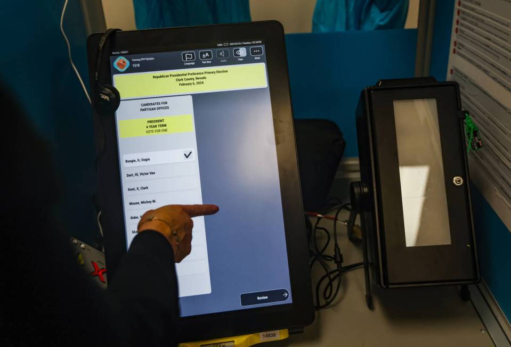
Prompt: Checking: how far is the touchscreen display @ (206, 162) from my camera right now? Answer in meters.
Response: Around 0.970 meters.

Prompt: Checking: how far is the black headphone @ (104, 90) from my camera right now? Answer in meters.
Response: Around 0.966 meters.

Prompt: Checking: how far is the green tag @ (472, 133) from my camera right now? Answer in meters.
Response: Around 1.003 meters.

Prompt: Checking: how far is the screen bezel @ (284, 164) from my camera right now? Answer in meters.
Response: Around 0.973 meters.

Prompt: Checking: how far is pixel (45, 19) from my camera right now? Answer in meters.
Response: Around 1.044 meters.

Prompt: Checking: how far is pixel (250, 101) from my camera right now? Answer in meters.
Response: Around 0.982 meters.

